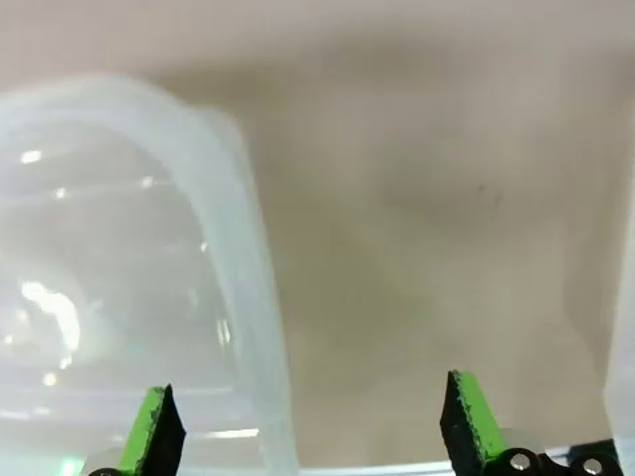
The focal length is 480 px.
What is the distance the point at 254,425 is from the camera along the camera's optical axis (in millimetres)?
238

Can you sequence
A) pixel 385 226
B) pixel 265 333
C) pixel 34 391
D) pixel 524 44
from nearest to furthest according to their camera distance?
pixel 524 44 → pixel 385 226 → pixel 265 333 → pixel 34 391

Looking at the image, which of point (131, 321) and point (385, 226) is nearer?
point (385, 226)

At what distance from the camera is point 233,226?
0.197 metres

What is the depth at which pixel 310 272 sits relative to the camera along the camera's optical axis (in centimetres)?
20.2

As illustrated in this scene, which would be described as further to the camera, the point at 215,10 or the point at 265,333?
the point at 265,333

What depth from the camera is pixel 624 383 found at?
0.700ft

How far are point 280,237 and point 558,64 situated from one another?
13.0 centimetres

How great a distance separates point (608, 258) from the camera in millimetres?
189

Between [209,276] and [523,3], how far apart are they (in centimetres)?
16.9

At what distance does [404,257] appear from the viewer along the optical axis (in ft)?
0.645

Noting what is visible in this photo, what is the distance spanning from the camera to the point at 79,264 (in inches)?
8.24

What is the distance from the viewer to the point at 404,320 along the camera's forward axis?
8.19 inches

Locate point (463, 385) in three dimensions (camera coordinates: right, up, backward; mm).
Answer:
(40, -40, -124)

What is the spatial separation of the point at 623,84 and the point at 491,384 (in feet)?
0.490

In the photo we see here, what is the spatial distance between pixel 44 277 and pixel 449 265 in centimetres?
19.1

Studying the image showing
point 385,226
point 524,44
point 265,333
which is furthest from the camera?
point 265,333

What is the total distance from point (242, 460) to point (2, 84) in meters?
0.231

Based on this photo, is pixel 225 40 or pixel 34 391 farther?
pixel 34 391

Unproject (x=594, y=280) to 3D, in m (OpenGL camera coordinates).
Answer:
(0.124, -0.017, -0.193)

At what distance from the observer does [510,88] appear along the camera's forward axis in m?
0.166

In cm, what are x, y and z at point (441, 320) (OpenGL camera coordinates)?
(5.5, -3.5, -20.6)
